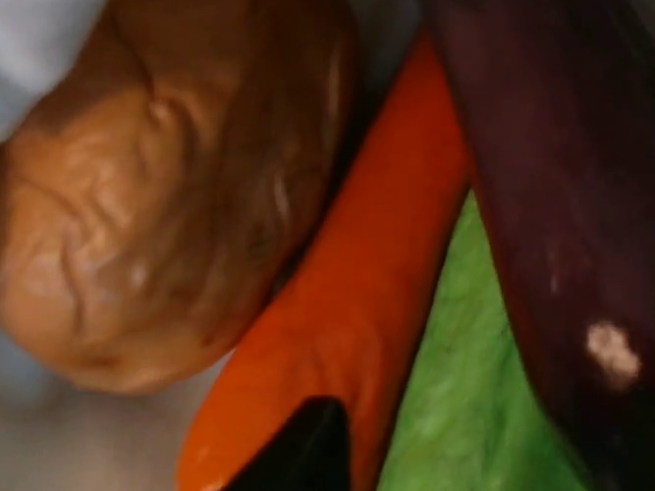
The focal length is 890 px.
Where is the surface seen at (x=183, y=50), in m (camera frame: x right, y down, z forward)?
(-0.027, -0.037, 0.172)

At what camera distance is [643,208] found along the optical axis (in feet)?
0.373

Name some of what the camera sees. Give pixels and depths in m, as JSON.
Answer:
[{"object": "tan potato", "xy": [155, 155], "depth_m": 0.167}]

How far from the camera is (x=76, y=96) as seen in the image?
17.2 cm

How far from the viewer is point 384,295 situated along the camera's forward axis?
0.611 feet

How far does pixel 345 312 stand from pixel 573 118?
0.076 meters

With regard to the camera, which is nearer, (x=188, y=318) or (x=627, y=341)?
(x=627, y=341)

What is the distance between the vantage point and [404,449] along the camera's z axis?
0.182 metres

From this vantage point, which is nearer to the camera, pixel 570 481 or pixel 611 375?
pixel 611 375

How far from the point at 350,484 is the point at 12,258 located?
0.285ft

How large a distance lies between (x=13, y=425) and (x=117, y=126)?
78 millimetres

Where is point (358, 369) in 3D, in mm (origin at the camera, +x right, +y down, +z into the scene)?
(6, 25, 181)

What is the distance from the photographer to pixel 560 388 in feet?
0.400

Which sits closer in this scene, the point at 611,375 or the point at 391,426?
the point at 611,375

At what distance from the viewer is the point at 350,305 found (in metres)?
0.185

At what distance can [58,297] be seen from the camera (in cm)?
17.3

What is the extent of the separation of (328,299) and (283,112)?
0.039m

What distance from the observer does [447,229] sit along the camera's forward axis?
19.4cm
